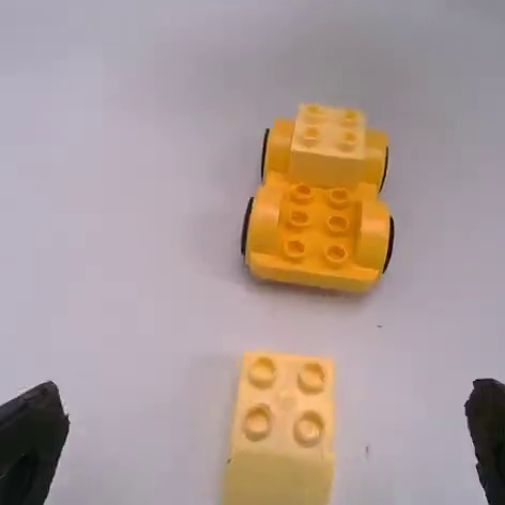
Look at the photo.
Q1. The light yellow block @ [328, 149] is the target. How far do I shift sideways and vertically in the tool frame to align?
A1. 2.6 cm right; 3.4 cm up

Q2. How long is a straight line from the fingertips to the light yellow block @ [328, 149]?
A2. 11.6 cm

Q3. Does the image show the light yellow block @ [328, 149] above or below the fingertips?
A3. above

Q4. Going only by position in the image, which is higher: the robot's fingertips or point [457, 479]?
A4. the robot's fingertips

